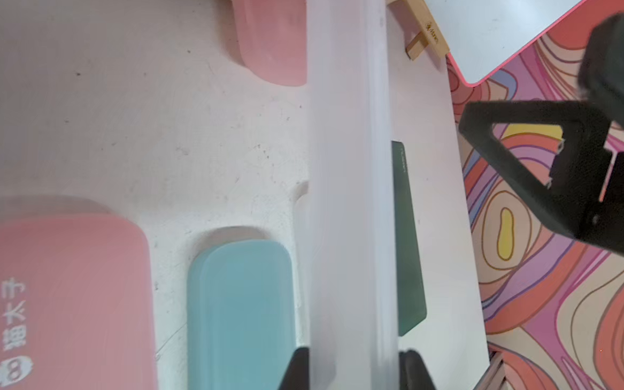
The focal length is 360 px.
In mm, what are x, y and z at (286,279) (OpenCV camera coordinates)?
(-16, 57, 276)

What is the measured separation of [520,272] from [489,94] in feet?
1.087

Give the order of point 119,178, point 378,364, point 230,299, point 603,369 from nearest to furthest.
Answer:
point 378,364, point 119,178, point 230,299, point 603,369

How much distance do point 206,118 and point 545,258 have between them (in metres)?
0.627

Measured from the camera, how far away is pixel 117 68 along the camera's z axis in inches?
8.84

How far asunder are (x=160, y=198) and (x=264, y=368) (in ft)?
0.417

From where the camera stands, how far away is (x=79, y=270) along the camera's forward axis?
18.8 cm

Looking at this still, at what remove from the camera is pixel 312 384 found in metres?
0.087

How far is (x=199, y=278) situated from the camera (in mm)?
232

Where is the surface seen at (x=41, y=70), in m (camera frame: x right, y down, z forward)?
(-0.133, -0.059, 0.199)

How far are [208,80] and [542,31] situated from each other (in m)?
0.543

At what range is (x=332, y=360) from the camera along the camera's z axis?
87 millimetres

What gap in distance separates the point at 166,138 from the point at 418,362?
20.7cm

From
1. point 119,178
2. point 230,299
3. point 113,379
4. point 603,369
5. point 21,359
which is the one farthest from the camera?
point 603,369

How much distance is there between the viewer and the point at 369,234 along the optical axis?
0.284 feet

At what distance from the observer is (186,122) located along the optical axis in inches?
9.95

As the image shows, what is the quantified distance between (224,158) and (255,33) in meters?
0.085

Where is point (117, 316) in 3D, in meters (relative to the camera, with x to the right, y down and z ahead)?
(-0.092, 0.055, 0.197)

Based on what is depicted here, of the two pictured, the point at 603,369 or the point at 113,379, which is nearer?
the point at 113,379

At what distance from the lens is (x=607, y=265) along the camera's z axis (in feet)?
1.774

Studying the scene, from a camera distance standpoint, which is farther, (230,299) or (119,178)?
(230,299)

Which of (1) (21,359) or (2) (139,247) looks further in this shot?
(2) (139,247)

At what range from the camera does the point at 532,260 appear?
24.56 inches
